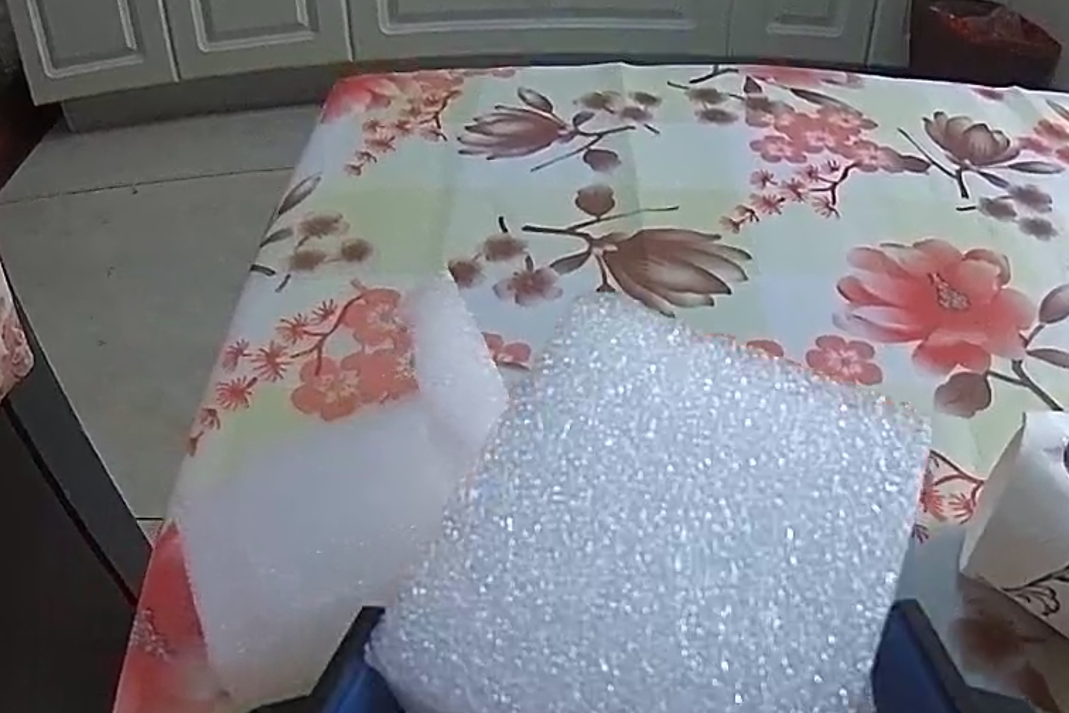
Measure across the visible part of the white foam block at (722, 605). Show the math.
Physical size: about 6.0 cm
Edge pixels: (453, 502), (870, 662)
Size in pixels = sqrt((870 - 453)^2 + (662 - 502)^2) = 447 px
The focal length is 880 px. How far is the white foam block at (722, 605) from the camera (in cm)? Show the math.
Distance = focal length * physical size / size in pixels = 880 * 6.0 / 447 = 11.8 cm
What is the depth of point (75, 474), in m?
0.64
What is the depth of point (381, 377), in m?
0.27
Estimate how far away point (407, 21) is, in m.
1.51
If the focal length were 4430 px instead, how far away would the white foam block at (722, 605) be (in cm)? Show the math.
Distance = focal length * physical size / size in pixels = 4430 * 6.0 / 447 = 59.5 cm
